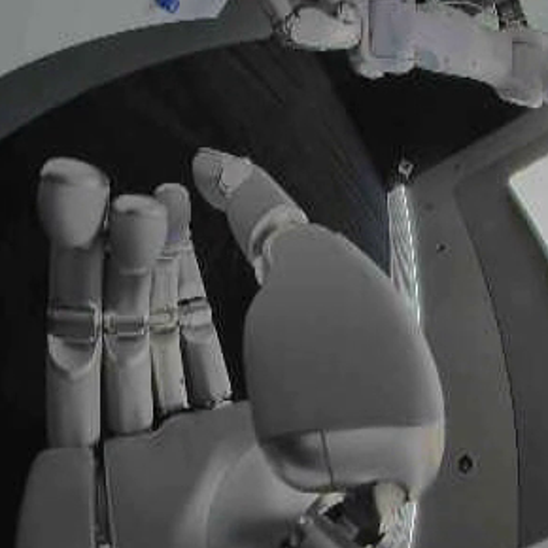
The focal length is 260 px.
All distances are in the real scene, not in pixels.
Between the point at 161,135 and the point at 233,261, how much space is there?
412mm

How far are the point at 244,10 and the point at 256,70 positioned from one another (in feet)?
3.37

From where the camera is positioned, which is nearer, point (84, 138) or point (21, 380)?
point (21, 380)

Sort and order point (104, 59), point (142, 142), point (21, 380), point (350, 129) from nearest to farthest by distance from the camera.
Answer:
point (104, 59) → point (21, 380) → point (142, 142) → point (350, 129)

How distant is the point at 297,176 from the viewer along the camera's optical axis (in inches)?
51.31

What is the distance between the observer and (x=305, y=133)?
151.3 centimetres

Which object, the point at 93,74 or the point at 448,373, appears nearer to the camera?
the point at 93,74

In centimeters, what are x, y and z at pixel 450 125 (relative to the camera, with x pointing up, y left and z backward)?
(121.8, -194.1, -223.1)

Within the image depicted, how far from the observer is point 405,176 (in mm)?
2763

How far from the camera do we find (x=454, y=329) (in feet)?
5.35

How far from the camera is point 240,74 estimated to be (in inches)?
44.79

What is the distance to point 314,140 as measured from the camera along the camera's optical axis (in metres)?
1.59

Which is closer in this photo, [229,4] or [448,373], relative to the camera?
[229,4]

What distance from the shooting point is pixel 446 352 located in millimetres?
1594

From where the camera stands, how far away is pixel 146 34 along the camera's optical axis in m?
0.23

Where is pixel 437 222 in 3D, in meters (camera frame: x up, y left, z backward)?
(0.380, -1.602, -2.215)

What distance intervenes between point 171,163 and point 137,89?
0.25 m

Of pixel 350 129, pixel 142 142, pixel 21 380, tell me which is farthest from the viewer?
pixel 350 129

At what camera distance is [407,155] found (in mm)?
2592

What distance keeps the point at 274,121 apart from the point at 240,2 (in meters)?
0.97

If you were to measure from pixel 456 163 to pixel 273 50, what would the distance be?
2.17 metres

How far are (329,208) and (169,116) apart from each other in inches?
40.46

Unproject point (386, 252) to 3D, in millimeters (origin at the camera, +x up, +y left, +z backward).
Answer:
(153, -1046, -2261)
